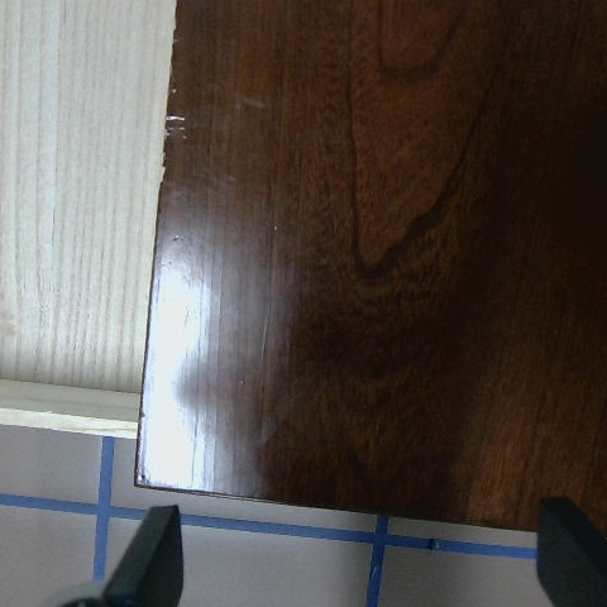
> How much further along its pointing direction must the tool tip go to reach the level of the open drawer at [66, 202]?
0.250 m
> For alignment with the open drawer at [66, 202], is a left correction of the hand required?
yes
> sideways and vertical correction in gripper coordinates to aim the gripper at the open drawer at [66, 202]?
0.178 m to the left, then 0.102 m up
